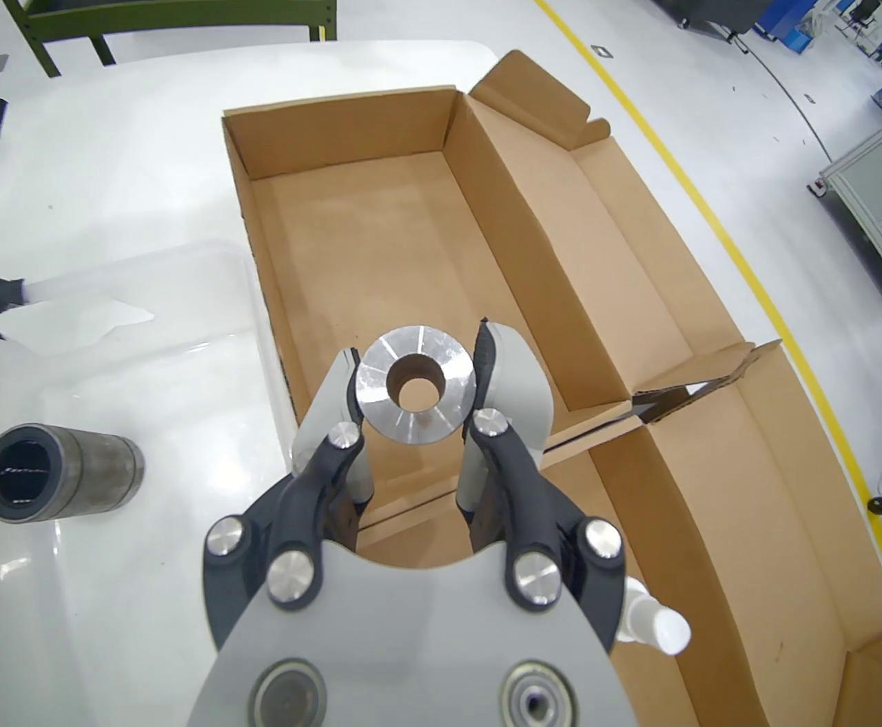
Input: Sweeping across the image from its left edge, which of the white bottle at (x=648, y=622) or the short metal cylinder at (x=90, y=478) would the gripper draw level with first?
Output: the short metal cylinder
Input: To drag a selection box from the center of the shiny metal bushing at (x=405, y=354) to the center of the short metal cylinder at (x=90, y=478) in top-origin pixel coordinates, would the y displacement be negative or positive?
Output: positive
Input: If you packed items into a bag while scanning the picture left to right, would the shiny metal bushing at (x=405, y=354) go in after the short metal cylinder at (x=90, y=478)?
Output: yes
Input: In pixel coordinates, is x of the white bottle at (x=648, y=622) minus x of the shiny metal bushing at (x=405, y=354) negative or positive?
Output: positive
